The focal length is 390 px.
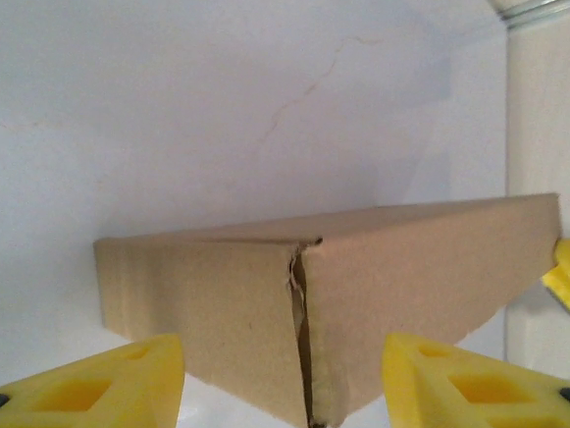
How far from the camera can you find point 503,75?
0.698m

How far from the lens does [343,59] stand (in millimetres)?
374

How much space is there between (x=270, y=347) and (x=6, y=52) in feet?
0.636

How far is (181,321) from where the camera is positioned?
5.95 inches

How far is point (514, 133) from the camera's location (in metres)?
0.727

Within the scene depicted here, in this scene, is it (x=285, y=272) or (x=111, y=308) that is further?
(x=111, y=308)

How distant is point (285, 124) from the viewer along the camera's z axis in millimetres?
318

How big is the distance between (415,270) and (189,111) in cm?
18.2

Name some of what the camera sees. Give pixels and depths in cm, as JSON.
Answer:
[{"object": "metal post", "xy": [541, 3], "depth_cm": 69.4}]

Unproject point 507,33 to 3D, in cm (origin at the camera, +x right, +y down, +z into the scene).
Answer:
(42.0, -33.9, 72.5)

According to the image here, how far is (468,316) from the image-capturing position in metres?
0.180

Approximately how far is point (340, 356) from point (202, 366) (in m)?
0.058

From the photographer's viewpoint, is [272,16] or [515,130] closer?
[272,16]

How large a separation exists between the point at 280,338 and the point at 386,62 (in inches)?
15.46

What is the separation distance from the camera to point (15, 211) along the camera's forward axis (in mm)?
188

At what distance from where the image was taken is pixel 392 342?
8.7 centimetres

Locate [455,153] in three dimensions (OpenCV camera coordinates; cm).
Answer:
(24.1, -8.5, 54.7)

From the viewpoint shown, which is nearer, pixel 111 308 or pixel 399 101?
pixel 111 308
